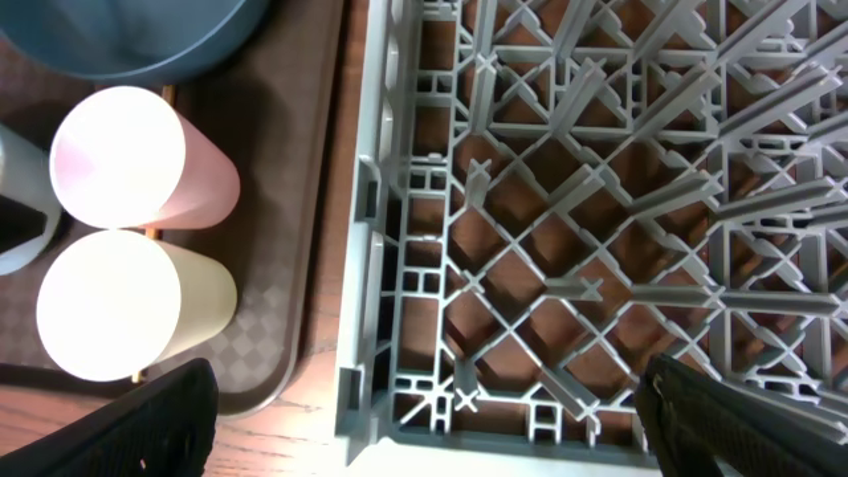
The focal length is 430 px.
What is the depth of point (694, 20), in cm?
28.0
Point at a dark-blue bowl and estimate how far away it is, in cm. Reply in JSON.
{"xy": [115, 41], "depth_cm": 32.4}
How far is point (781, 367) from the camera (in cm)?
25.4
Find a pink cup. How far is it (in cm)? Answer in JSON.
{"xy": [142, 174], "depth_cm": 22.3}
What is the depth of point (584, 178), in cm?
21.1
